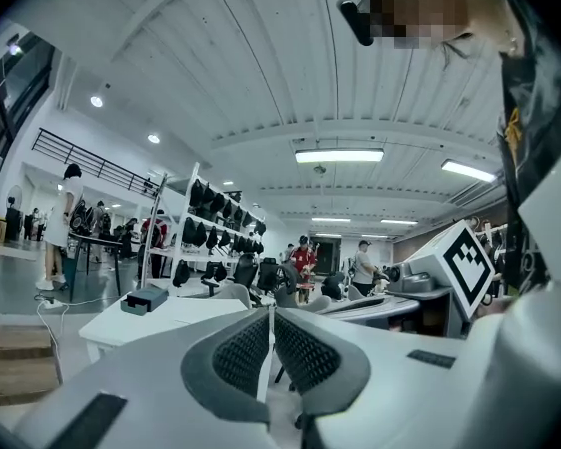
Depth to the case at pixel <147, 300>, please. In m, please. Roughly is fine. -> 0.5
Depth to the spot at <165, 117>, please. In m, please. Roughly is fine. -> 1.5
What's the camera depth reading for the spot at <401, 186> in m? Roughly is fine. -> 2.9
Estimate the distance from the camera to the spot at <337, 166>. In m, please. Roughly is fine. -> 2.7
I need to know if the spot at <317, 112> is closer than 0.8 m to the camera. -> No.
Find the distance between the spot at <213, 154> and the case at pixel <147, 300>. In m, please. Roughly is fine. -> 2.5
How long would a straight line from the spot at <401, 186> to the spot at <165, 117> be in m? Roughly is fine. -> 4.5
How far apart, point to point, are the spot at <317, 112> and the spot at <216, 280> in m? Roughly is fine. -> 2.5
